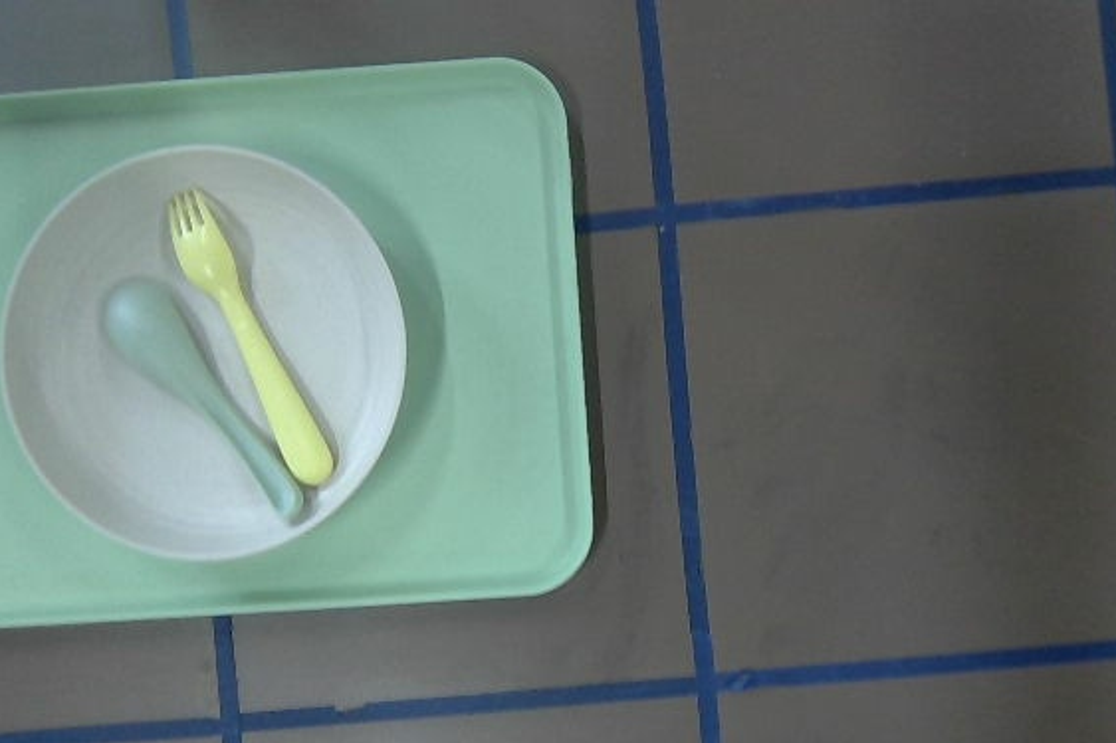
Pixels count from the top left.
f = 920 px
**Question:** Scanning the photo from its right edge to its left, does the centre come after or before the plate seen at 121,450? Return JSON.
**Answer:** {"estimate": "before"}

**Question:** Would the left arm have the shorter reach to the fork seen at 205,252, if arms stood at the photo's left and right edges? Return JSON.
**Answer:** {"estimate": "yes"}

